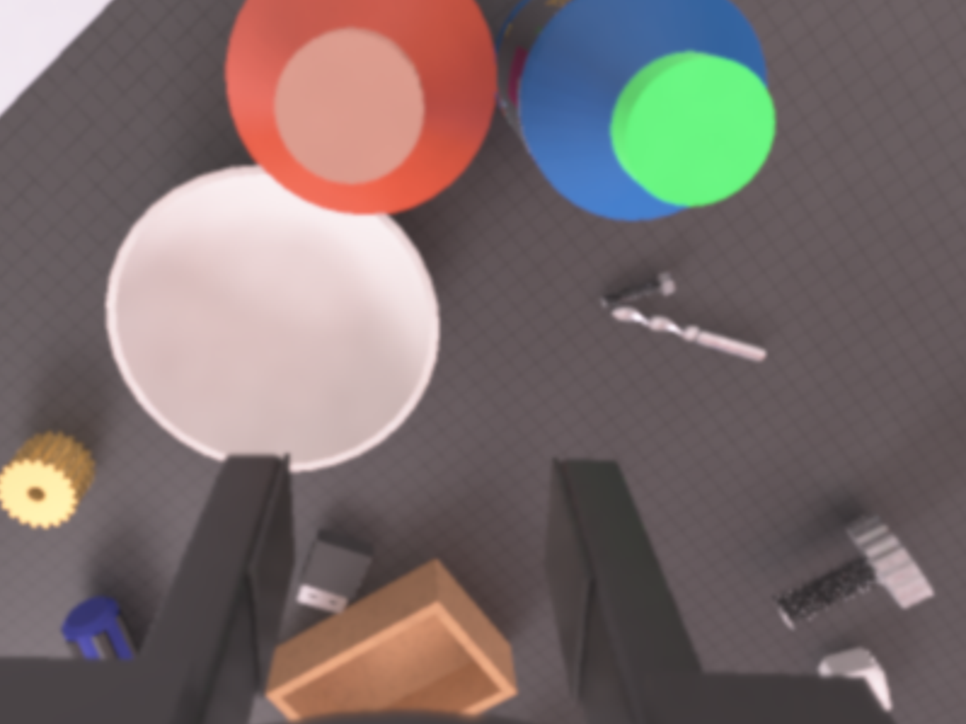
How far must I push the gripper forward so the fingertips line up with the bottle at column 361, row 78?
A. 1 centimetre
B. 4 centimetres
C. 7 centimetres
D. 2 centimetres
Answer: C. 7 centimetres
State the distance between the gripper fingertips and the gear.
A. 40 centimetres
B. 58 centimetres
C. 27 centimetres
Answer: C. 27 centimetres
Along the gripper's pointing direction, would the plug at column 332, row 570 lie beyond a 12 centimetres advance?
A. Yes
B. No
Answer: A. Yes
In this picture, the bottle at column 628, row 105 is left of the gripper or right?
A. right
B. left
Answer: A. right
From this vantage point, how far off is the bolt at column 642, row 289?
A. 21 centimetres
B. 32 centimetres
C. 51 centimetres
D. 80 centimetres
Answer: B. 32 centimetres
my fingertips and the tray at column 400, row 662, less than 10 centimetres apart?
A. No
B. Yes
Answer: A. No
